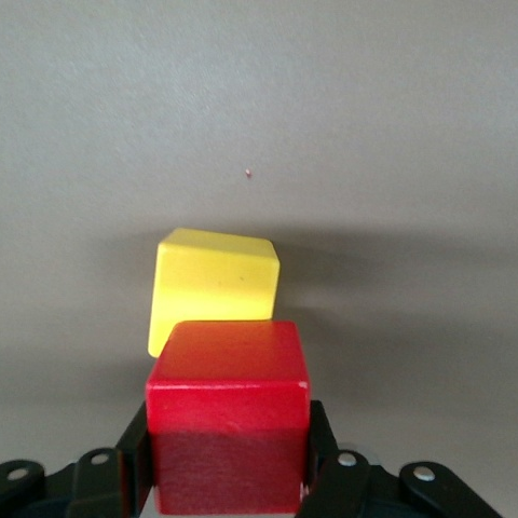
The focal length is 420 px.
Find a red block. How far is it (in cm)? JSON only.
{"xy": [226, 378], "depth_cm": 13.0}
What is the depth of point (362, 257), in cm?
21.4
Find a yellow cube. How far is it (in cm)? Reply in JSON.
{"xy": [214, 285], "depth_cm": 17.0}
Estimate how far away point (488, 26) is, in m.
0.190
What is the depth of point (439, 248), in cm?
21.5
